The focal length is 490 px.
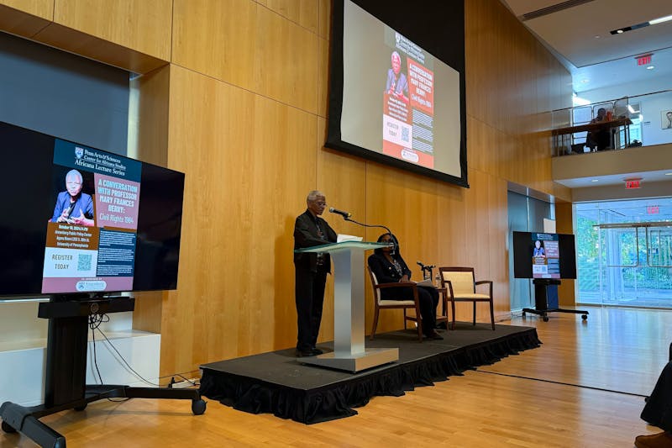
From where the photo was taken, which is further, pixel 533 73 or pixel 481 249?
pixel 533 73

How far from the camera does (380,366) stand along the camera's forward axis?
3439mm

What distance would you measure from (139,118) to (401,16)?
3.64m

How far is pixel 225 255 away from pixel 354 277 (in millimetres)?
1177

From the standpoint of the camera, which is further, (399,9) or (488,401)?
(399,9)

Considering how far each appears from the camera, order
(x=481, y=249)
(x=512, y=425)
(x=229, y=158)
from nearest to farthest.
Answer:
1. (x=512, y=425)
2. (x=229, y=158)
3. (x=481, y=249)

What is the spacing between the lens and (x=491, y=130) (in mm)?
8344

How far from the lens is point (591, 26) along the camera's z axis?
30.1 ft

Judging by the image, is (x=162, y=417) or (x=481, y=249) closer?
(x=162, y=417)

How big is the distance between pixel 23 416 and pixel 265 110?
9.76ft

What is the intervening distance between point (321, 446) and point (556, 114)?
1057 centimetres

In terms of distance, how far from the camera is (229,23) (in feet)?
13.5

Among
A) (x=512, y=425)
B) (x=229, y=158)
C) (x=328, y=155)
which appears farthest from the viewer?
(x=328, y=155)

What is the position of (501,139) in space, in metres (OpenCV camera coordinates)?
(2.96, -1.50, 8.67)

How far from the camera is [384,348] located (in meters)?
3.96

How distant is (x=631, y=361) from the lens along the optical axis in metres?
4.55

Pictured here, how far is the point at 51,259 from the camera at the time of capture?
94.2 inches

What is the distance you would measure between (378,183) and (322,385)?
10.4 ft

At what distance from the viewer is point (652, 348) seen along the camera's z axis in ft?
17.5

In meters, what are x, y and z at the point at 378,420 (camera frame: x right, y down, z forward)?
(0.24, 1.13, 2.79)

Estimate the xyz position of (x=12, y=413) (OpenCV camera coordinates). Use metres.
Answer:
(-1.57, 0.92, 2.35)

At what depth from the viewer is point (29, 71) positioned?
3285mm

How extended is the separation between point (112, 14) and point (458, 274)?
14.6 ft
